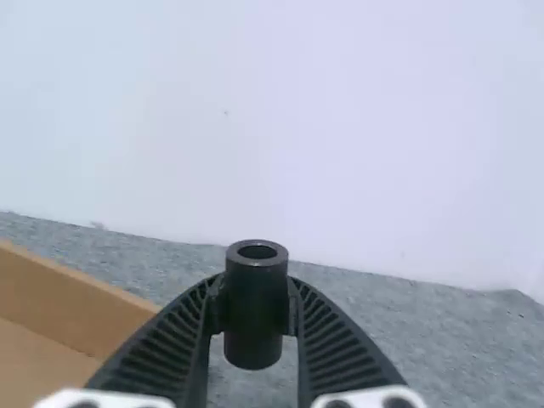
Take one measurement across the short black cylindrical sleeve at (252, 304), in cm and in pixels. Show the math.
Real size ≈ 1.9 cm
Endpoints: (225, 304), (287, 304)
Size in pixels = 287 - 225 = 62 px
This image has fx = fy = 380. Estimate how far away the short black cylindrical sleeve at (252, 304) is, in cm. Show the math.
Distance = focal length · real size / size in pixels = 380 · 1.9 / 62 = 11.6 cm
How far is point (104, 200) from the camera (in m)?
0.370
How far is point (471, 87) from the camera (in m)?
0.381
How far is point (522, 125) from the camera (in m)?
0.405
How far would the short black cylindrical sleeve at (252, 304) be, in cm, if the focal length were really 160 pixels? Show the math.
Distance = focal length · real size / size in pixels = 160 · 1.9 / 62 = 4.9 cm
